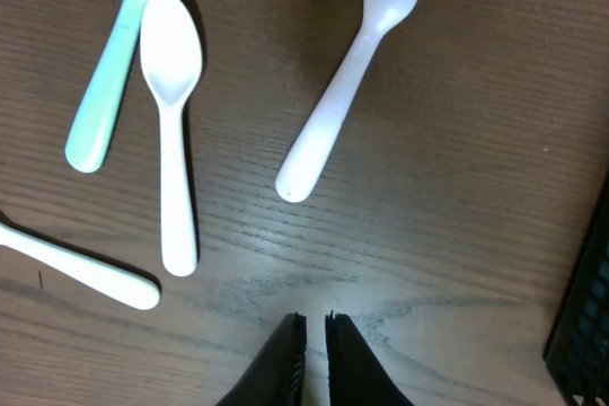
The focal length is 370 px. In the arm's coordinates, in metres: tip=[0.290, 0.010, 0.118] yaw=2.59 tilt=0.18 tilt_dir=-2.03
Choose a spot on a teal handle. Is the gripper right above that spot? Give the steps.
Teal handle: at (91, 129)
Where the gripper would land: (314, 199)
Gap right in the image ~ -0.126 m
Gap up in the image ~ 0.041 m
Image right, in the arm's axes = (cos(yaw), sin(yaw)) = (cos(2.59), sin(2.59)) = (-0.852, 0.524)
Image up, in the arm's axes = (-sin(yaw), cos(yaw)) = (-0.524, -0.852)
Move = gap right * image right + gap up * image up = -0.126 * (-0.852, 0.524) + 0.041 * (-0.524, -0.852) = (0.086, -0.101) m
Target = tip + move = (0.290, 0.010) + (0.086, -0.101) = (0.376, -0.091) m
Distance to move = sqrt(0.086**2 + (-0.101)**2) = 0.133 m
Lined up (within 0.02 m)? 0.133 >= 0.02, so no
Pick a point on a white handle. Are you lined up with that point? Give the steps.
White handle: at (177, 214)
Where the gripper would land: (314, 199)
Gap right in the image ~ -0.082 m
Gap up in the image ~ -0.009 m
Image right, in the arm's axes = (cos(yaw), sin(yaw)) = (cos(2.59), sin(2.59)) = (-0.852, 0.524)
Image up, in the arm's axes = (-sin(yaw), cos(yaw)) = (-0.524, -0.852)
Move = gap right * image right + gap up * image up = -0.082 * (-0.852, 0.524) + (-0.009) * (-0.524, -0.852) = (0.075, -0.035) m
Target = tip + move = (0.290, 0.010) + (0.075, -0.035) = (0.365, -0.025) m
Distance to move = sqrt(0.075**2 + (-0.035)**2) = 0.083 m
Lined up (within 0.02 m)? 0.083 >= 0.02, so no
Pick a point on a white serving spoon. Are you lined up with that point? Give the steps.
White serving spoon: at (305, 161)
Where the gripper would land: (314, 199)
Gap right in the image ~ -0.005 m
Gap up in the image ~ 0.024 m
Image right, in the arm's axes = (cos(yaw), sin(yaw)) = (cos(2.59), sin(2.59)) = (-0.852, 0.524)
Image up, in the arm's axes = (-sin(yaw), cos(yaw)) = (-0.524, -0.852)
Move = gap right * image right + gap up * image up = -0.005 * (-0.852, 0.524) + 0.024 * (-0.524, -0.852) = (-0.008, -0.023) m
Target = tip + move = (0.290, 0.010) + (-0.008, -0.023) = (0.282, -0.013) m
Distance to move = sqrt((-0.008)**2 + (-0.023)**2) = 0.024 m
Lined up (within 0.02 m)? 0.024 >= 0.02, so no
